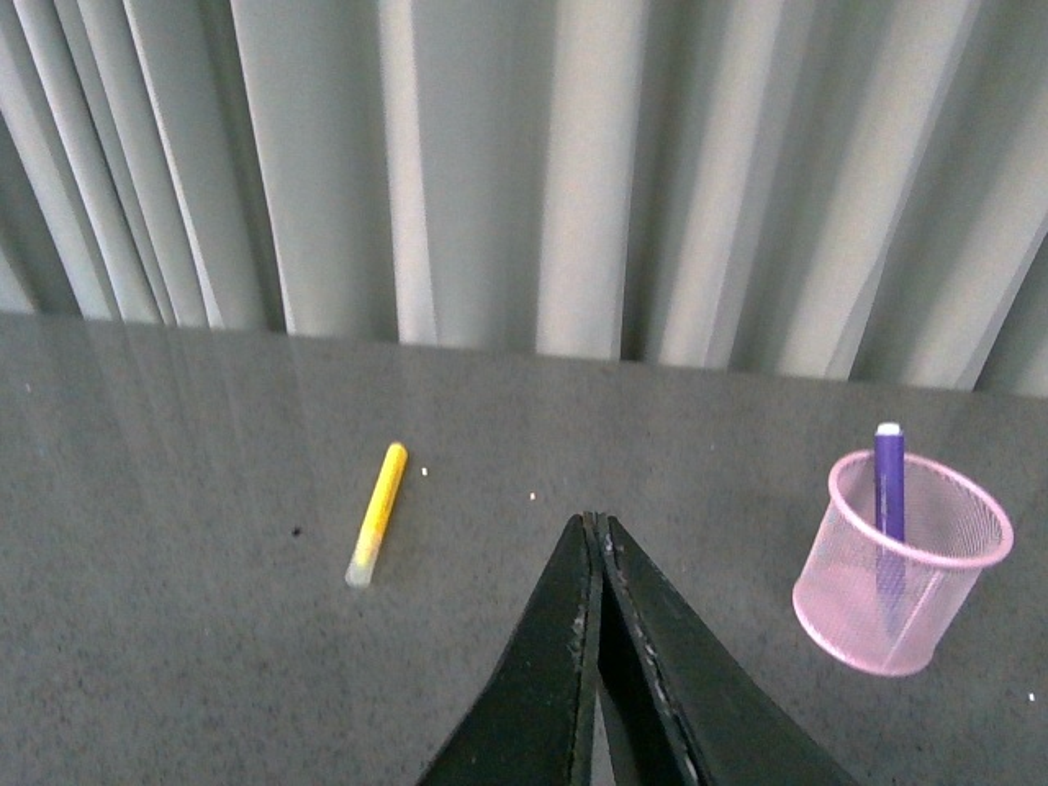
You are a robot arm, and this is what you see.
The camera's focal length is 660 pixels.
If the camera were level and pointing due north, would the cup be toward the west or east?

east

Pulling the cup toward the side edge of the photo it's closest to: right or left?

right

